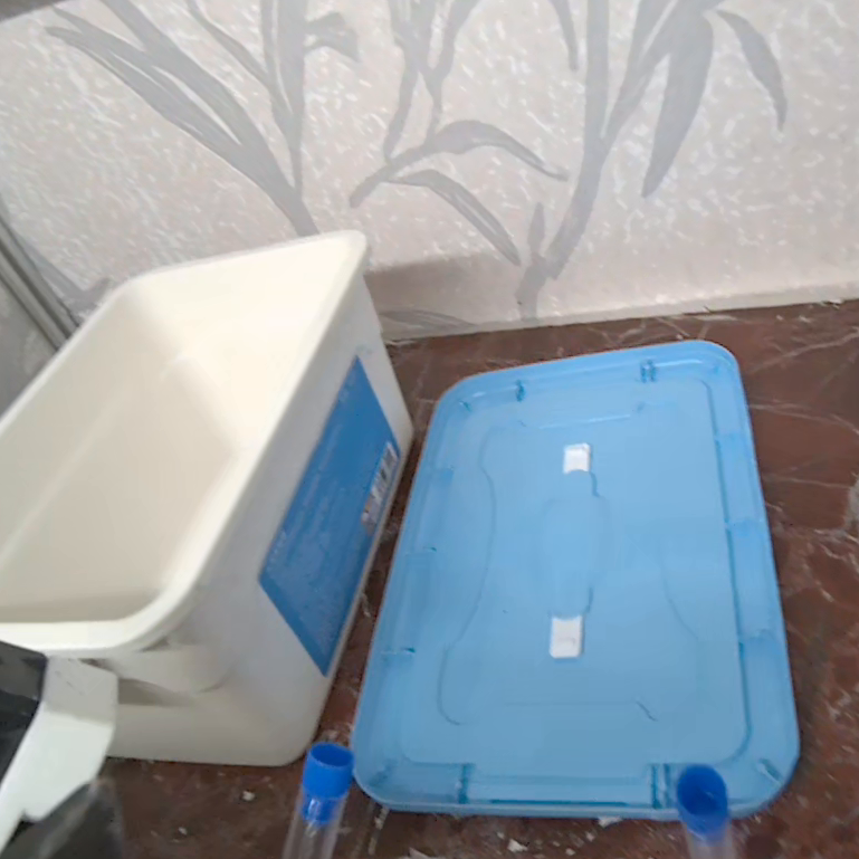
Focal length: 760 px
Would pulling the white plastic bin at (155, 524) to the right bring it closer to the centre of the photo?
yes
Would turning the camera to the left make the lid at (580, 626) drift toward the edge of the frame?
yes
